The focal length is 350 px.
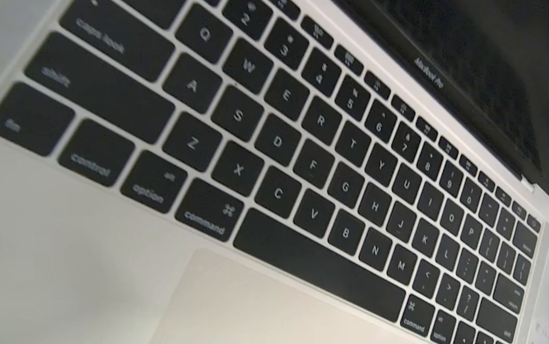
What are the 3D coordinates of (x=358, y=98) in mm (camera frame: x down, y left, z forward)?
(-34, -43, 171)

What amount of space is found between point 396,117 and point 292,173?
0.069 metres

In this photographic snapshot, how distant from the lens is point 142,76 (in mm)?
134

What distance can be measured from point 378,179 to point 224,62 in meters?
0.089

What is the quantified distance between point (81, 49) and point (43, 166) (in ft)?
0.123

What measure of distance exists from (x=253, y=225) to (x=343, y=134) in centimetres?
6.0

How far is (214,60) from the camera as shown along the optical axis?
145mm

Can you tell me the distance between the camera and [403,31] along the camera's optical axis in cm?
17.7

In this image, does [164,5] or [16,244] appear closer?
[16,244]

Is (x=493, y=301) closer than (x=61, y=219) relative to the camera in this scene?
No

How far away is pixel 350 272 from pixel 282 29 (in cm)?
10.8

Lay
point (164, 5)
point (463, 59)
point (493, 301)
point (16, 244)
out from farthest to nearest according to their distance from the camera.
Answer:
point (493, 301), point (463, 59), point (164, 5), point (16, 244)

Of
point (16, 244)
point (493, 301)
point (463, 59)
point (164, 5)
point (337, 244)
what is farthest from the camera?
point (493, 301)

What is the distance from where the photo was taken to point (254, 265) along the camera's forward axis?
145 millimetres

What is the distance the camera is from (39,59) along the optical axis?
0.123 metres

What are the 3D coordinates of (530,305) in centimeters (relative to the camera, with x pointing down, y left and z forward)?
(9.0, -18.5, 22.2)

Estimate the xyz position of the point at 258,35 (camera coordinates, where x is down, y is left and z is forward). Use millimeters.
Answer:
(-53, 5, 153)

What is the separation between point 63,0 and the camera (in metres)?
0.127

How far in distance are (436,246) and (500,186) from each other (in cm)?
7.0

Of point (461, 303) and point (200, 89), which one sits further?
point (461, 303)

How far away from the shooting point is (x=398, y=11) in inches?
7.03

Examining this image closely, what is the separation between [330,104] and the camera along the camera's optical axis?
16.5 cm

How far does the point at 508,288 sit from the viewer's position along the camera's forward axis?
21.1 centimetres
